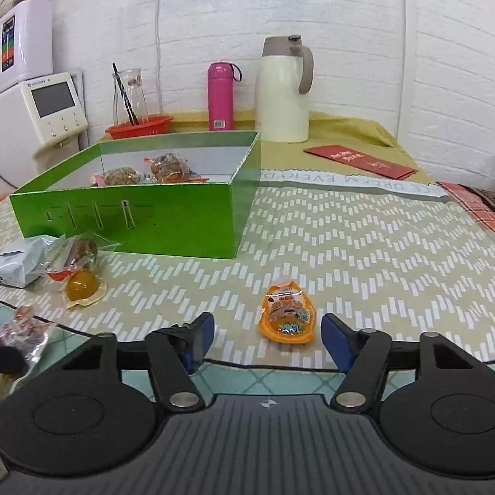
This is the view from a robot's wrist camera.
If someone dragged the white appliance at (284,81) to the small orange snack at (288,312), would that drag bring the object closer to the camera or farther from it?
closer
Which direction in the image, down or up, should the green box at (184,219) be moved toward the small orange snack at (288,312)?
down
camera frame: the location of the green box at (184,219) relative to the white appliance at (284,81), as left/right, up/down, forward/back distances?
left 0.099 metres, then down 0.337 metres, then back 0.322 metres
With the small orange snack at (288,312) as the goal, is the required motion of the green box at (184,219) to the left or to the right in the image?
right
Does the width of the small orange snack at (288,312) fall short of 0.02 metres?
no
